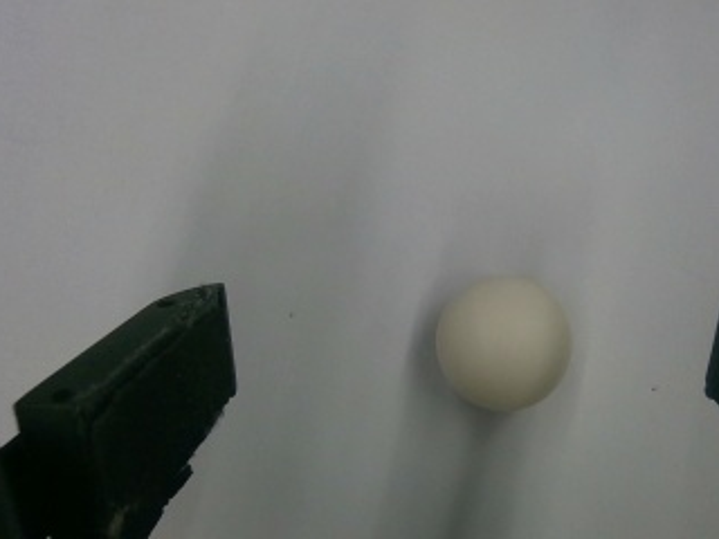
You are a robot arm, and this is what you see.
I want to know how far the white ball is from the camera. Answer in cm.
I'd say 13.1 cm.
Does the white ball stretch wider than 5 cm? Return a boolean.
false
